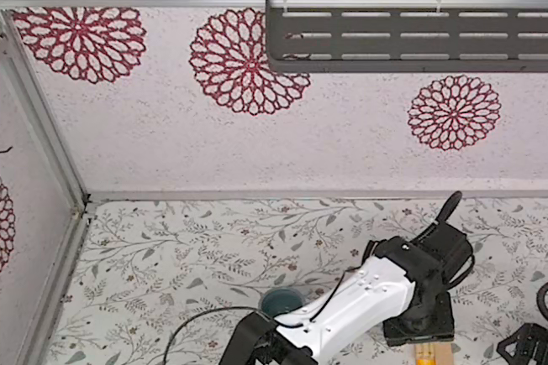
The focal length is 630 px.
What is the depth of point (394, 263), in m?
0.730
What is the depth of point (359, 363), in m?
1.002
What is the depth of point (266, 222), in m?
1.203
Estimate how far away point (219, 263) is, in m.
1.135
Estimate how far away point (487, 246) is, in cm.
116.7
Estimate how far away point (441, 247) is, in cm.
81.1
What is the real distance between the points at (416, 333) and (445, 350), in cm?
15.0
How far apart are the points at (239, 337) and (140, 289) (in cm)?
54.5
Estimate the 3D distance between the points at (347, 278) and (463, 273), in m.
0.226
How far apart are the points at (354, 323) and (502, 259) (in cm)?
56.5
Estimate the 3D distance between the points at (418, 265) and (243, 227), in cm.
54.4
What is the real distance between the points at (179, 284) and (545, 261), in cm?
65.9
